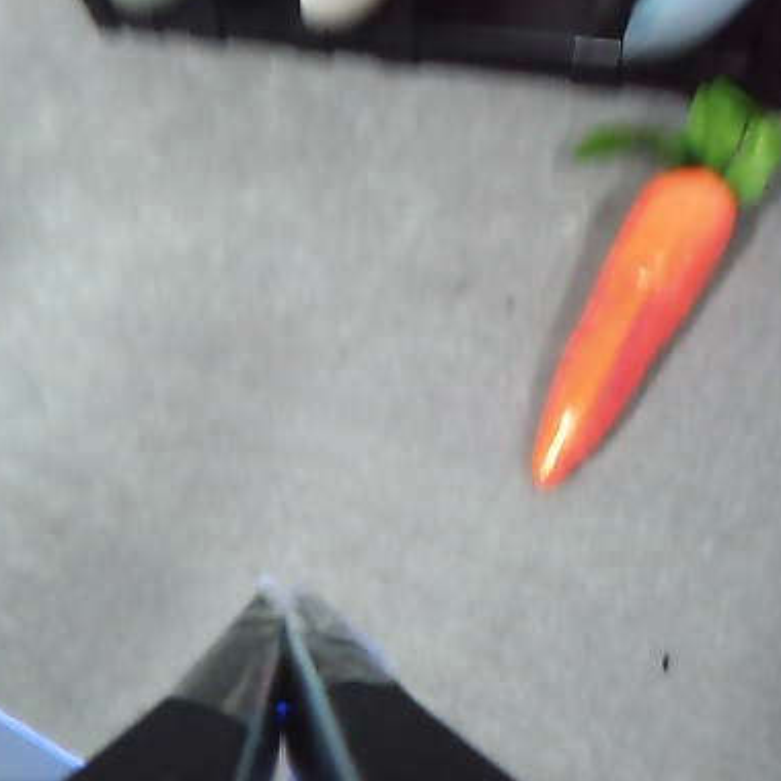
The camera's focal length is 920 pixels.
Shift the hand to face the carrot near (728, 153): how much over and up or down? Right 182 millimetres / up 41 millimetres.
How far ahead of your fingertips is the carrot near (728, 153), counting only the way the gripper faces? 281 millimetres.
